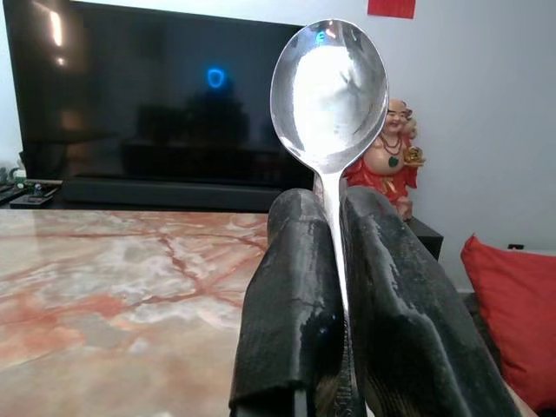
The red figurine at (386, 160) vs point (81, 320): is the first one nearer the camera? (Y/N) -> N
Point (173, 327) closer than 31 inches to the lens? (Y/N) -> Y
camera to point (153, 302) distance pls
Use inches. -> 16.6
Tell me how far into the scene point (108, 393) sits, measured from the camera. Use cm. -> 29.2
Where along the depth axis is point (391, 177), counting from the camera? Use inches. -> 53.1
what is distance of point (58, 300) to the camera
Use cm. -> 41.8
